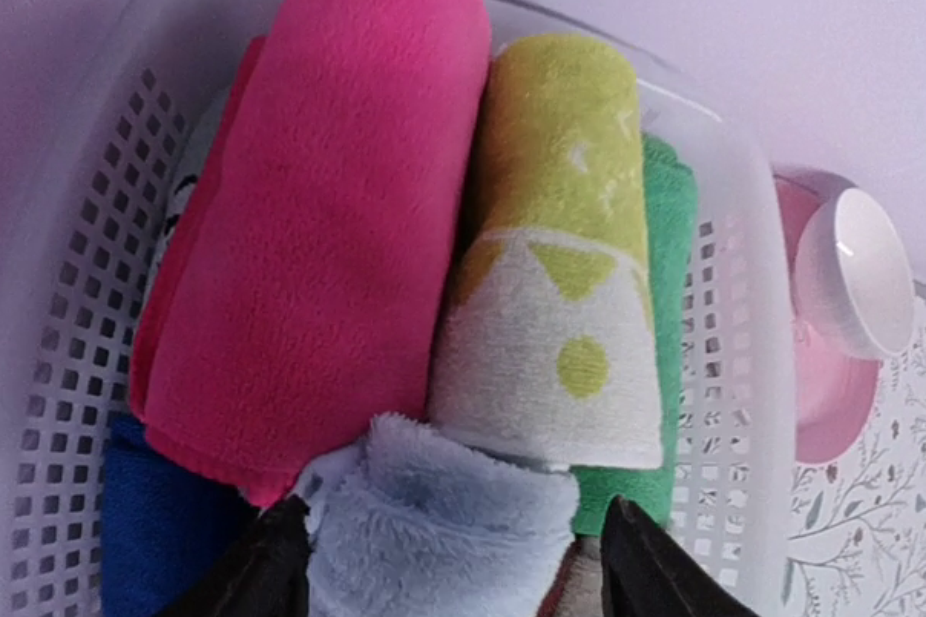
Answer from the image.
Question: Point to a yellow-and-white roll, then give the depth in inches.
Answer: column 558, row 255, 5.2 inches

Question: Locate a green roll with one point.
Answer: column 666, row 286

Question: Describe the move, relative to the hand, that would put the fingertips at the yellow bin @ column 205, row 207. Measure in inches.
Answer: Yellow bin not visible

Question: Where in the image do you see the white basket, and how far from the camera (in inches)?
Answer: column 60, row 347, 4.9 inches

